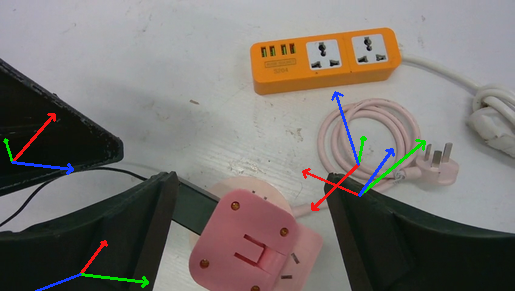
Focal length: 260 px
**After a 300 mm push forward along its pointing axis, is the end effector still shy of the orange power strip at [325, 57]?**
No.

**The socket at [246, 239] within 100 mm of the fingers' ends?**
Yes.

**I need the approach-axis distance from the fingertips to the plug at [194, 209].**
13 mm ahead.

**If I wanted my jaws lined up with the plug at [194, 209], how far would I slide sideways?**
Just about 45 mm left.

